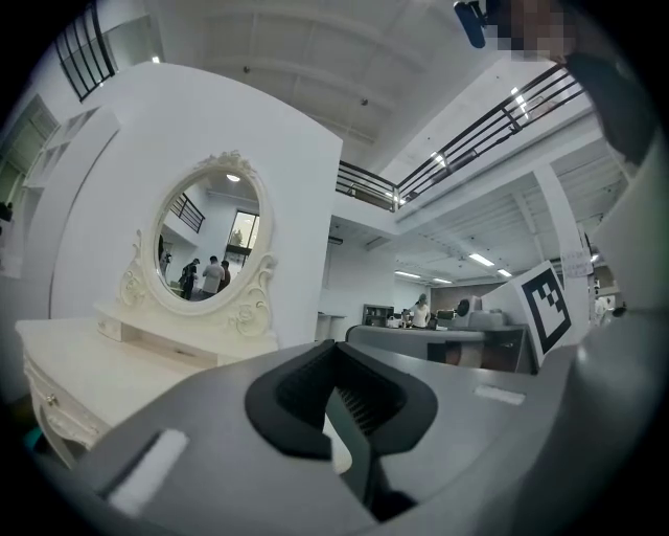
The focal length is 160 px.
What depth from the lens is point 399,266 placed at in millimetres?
4624

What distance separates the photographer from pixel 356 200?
2.680 meters

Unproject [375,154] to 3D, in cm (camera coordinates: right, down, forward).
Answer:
(119.4, -313.8, 382.5)

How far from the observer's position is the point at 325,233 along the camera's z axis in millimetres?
724

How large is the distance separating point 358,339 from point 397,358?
4.3 centimetres

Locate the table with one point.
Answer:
(95, 367)

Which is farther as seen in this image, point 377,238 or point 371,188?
point 377,238

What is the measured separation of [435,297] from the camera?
4821 mm

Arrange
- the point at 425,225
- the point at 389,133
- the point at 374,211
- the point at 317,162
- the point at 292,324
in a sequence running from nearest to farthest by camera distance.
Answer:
1. the point at 292,324
2. the point at 317,162
3. the point at 425,225
4. the point at 374,211
5. the point at 389,133

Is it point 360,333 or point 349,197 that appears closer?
point 360,333

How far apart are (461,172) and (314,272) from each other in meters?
2.465

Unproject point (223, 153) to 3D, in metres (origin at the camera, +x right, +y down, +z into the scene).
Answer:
(-0.496, -0.505, 0.532)

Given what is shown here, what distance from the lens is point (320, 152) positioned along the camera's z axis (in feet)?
2.628

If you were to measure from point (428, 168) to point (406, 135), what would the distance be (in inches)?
42.21

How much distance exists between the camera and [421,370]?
62mm

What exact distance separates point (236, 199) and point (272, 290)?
0.432m

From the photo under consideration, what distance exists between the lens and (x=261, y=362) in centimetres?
6.7

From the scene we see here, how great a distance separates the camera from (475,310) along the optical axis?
114mm
